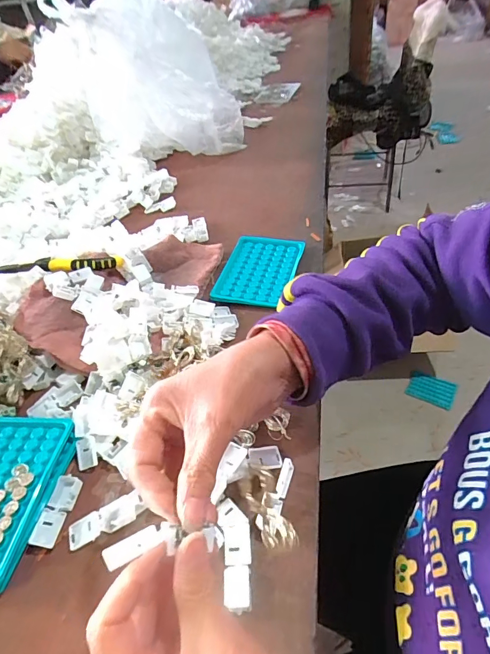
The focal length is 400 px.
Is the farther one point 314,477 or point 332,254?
point 332,254

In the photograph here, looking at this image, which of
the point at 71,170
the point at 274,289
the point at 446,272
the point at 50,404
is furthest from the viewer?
the point at 71,170

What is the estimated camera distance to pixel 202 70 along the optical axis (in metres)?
0.80

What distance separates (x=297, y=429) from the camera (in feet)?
1.21

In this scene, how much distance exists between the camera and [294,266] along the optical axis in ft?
1.77

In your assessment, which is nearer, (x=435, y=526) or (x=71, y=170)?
(x=435, y=526)

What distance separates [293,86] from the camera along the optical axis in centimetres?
104.1

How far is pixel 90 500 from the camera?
1.160 ft

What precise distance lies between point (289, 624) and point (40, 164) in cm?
85.1

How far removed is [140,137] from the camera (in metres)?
0.80

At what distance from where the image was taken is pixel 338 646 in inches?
18.18

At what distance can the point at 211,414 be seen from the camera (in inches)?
9.02

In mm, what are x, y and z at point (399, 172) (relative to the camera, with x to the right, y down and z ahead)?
(767, -766, 1960)

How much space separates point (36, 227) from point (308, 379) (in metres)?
0.60

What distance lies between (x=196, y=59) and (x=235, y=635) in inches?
35.49

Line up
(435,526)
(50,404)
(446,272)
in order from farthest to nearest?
(50,404) > (446,272) > (435,526)

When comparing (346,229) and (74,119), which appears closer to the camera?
(74,119)

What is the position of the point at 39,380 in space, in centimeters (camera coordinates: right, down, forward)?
(-22.8, 5.9, 45.4)

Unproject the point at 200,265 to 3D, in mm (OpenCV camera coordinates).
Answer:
(-60, -84, 549)

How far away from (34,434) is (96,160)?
623mm

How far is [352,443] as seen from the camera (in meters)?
1.13

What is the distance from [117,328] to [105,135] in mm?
558

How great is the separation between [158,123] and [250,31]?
2.819 feet
